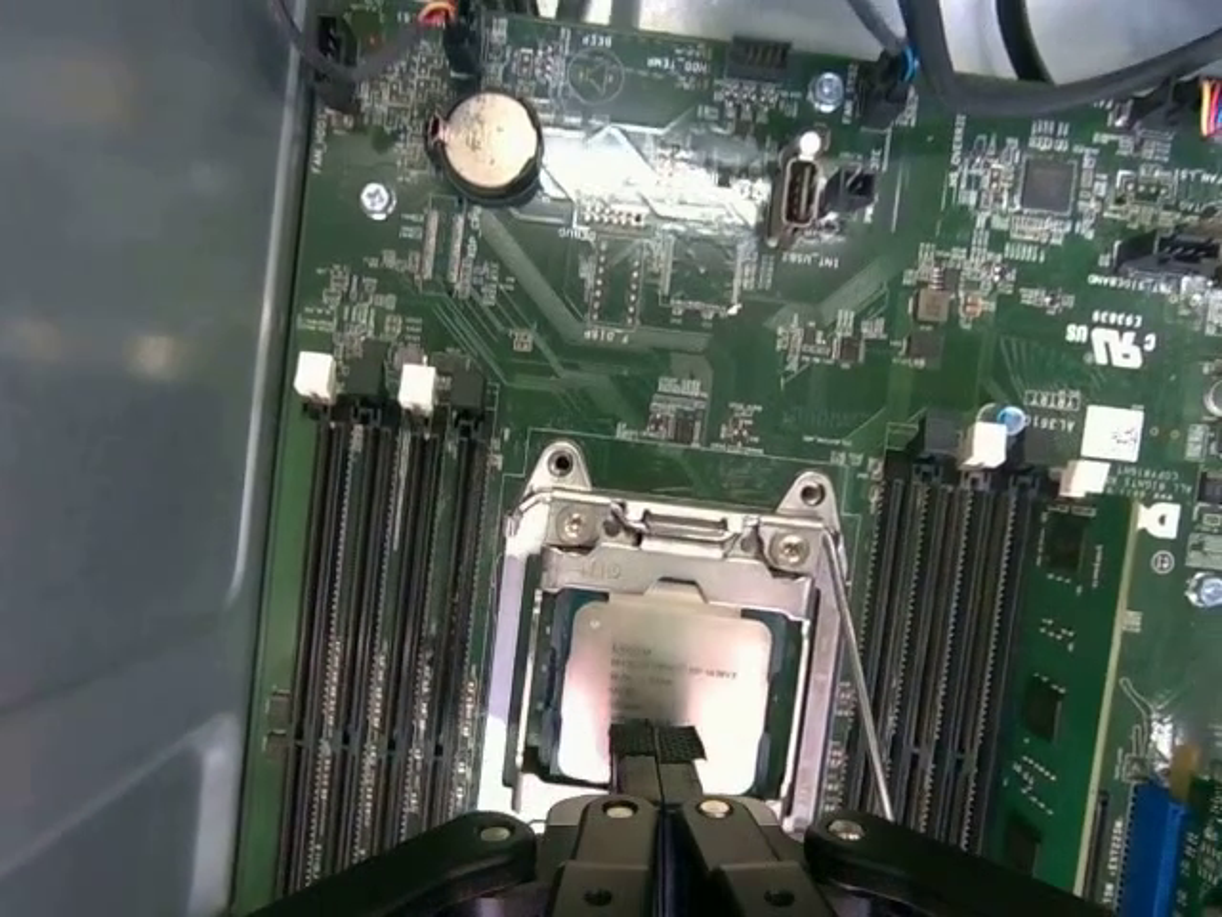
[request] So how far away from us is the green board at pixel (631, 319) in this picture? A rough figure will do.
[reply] Estimated at 7 in.
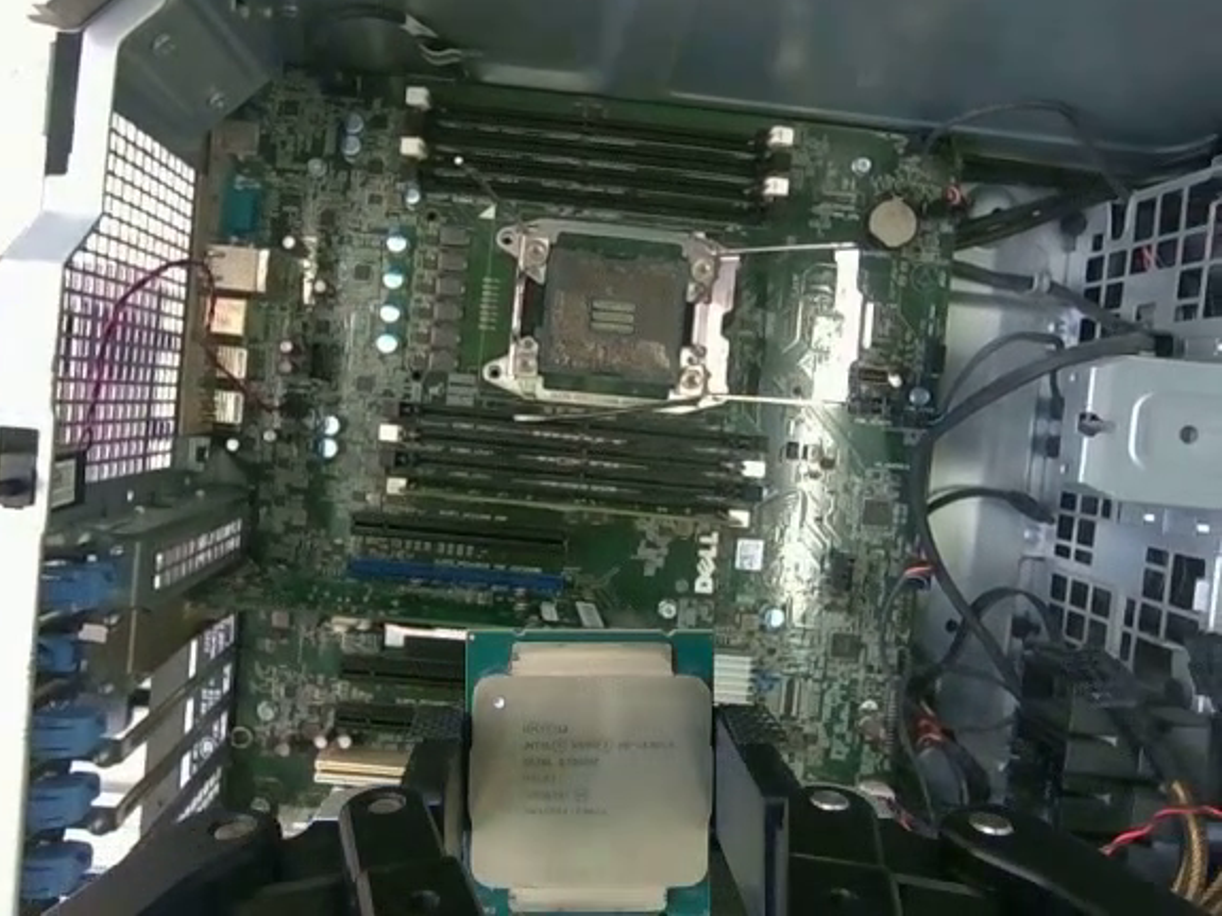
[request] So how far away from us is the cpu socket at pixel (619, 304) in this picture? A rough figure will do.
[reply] Estimated at 14 in.
